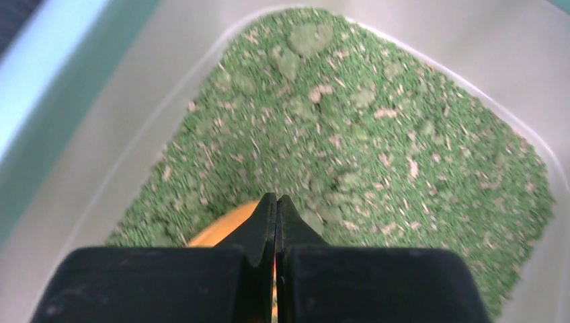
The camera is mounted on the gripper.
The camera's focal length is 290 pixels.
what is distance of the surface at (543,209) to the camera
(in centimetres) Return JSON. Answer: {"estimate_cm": 22.0}
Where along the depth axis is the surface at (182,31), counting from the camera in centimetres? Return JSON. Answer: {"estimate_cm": 18.2}
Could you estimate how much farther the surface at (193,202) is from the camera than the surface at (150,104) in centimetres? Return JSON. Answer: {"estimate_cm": 2.9}
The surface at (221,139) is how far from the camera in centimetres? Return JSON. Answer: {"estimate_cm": 20.6}
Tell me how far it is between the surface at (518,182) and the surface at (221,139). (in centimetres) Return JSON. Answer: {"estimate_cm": 22.6}
